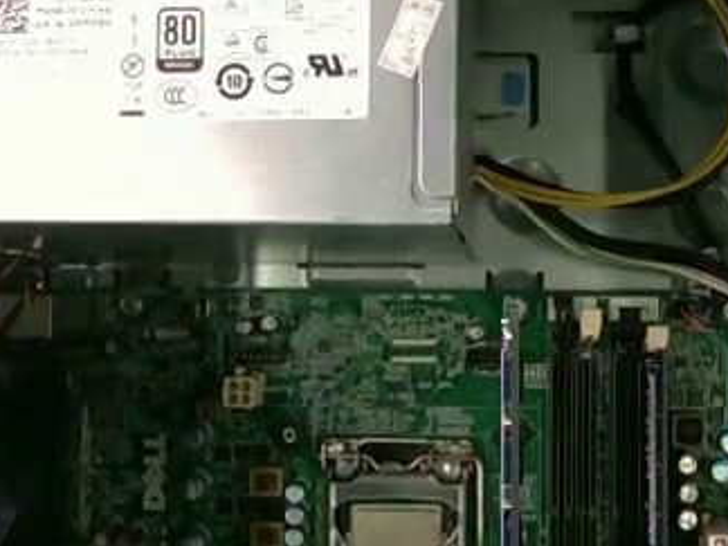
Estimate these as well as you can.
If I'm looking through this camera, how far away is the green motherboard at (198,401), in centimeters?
30.7 centimeters.

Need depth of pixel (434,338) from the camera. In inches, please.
Somewhere near 11.8 inches.

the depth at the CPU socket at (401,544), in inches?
It's about 11.6 inches away.

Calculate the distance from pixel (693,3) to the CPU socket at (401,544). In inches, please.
My estimate is 8.3 inches.

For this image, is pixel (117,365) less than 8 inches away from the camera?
no

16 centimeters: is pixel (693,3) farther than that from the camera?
yes

